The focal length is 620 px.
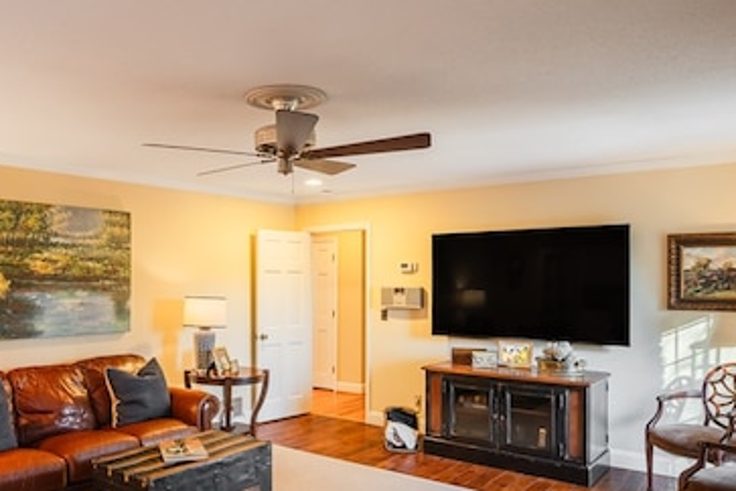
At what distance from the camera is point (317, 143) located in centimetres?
422

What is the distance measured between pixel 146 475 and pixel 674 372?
13.4 ft

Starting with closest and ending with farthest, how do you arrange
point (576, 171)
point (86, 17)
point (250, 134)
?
1. point (86, 17)
2. point (250, 134)
3. point (576, 171)

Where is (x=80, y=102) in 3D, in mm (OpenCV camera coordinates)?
(-1520, -756, 3105)

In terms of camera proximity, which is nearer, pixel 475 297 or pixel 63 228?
pixel 63 228

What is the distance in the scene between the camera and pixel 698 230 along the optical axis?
5130 millimetres

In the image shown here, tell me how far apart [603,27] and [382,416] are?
475 centimetres

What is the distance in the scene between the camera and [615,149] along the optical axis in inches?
190

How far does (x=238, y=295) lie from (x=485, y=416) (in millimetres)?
2683

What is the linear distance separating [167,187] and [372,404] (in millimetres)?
3094

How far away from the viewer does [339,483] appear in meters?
4.52

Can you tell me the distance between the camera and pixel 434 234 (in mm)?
6198

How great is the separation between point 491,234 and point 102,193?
3459 mm

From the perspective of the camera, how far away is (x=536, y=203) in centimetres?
578

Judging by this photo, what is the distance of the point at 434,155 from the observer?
15.8 feet

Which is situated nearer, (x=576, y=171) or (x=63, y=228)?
(x=63, y=228)

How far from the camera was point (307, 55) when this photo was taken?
2648mm

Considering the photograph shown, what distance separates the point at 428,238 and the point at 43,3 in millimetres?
4642

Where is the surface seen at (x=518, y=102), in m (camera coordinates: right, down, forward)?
(0.75, -0.74, 3.50)

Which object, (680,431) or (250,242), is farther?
(250,242)

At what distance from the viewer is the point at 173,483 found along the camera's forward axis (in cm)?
292

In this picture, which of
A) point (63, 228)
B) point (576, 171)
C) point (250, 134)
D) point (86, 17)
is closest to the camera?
point (86, 17)

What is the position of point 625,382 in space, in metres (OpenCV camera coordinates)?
(2.01, 1.12, 5.34)
